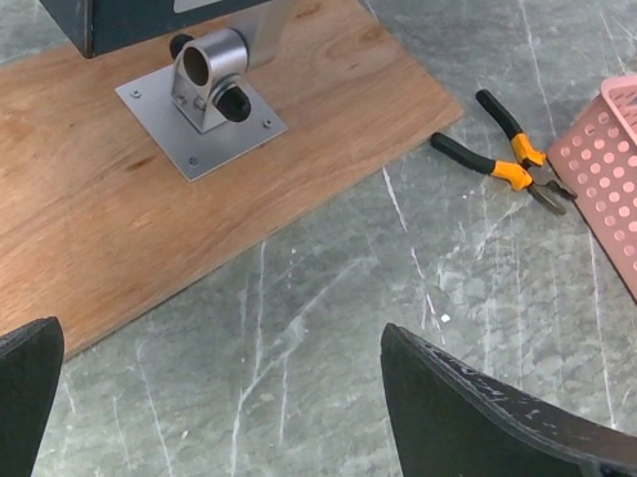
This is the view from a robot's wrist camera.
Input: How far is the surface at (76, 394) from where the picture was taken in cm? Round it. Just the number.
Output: 32
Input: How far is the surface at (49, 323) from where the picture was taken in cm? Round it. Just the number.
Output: 13
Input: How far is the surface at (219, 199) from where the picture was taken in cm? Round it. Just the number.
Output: 41
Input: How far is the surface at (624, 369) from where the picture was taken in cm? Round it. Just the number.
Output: 48
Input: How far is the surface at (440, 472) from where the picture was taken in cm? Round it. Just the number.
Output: 11
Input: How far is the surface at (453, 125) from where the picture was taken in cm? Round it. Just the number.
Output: 55
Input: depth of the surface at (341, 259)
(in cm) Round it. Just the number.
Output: 43
